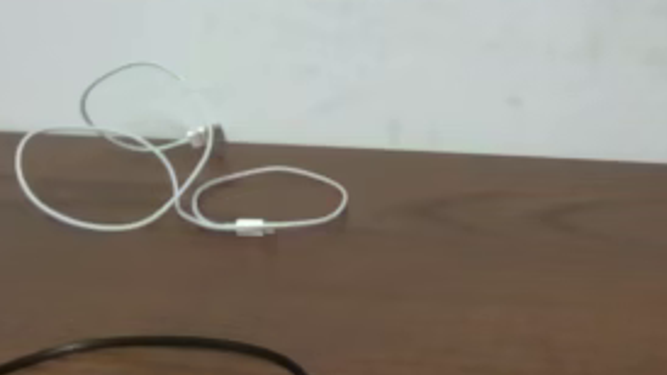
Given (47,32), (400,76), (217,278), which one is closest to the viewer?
(217,278)

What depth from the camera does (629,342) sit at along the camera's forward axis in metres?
0.389

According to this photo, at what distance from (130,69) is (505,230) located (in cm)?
31.3

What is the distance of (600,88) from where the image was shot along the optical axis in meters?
0.574

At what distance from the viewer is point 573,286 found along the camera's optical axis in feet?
1.445

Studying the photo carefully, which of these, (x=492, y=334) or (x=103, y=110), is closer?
(x=492, y=334)

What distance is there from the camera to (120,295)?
0.456 meters

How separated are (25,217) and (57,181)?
5.3 cm

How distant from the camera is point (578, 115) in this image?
0.585 m

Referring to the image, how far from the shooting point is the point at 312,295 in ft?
1.460

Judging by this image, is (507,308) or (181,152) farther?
(181,152)

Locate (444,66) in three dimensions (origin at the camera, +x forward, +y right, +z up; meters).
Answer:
(0.590, 0.083, 0.088)

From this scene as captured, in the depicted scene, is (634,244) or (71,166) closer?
(634,244)

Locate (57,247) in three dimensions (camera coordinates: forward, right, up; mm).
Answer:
(508, -163, -38)

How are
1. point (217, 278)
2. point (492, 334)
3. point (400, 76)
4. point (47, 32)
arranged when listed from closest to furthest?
point (492, 334) < point (217, 278) < point (400, 76) < point (47, 32)

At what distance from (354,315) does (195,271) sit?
0.343 feet

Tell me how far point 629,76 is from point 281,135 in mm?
267

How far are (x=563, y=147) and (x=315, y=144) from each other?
192mm

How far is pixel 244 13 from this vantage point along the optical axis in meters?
0.604

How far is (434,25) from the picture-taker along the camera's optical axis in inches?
22.82

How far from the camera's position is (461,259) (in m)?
0.472

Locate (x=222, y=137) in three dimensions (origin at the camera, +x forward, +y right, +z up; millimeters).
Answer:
(647, -82, 37)

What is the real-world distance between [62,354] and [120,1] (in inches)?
11.77
